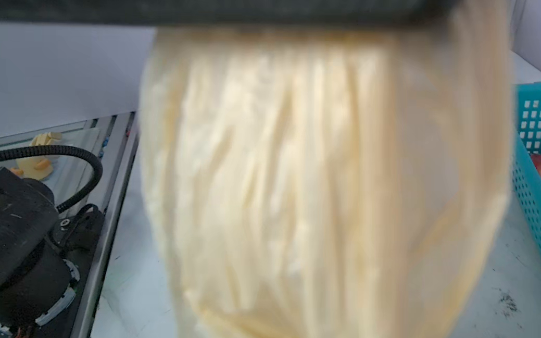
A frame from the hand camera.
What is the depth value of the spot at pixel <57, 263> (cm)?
42.3 centimeters.
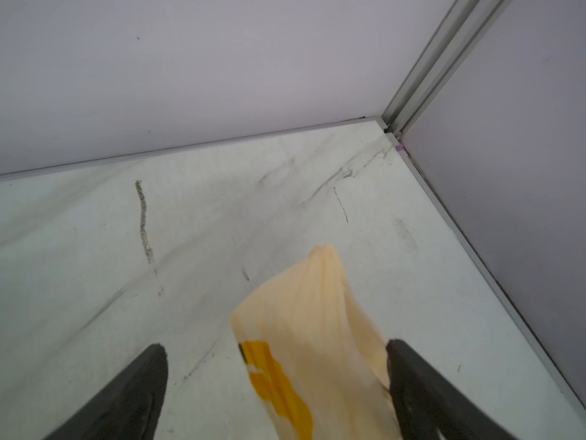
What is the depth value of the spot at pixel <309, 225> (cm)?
22.4 centimeters.
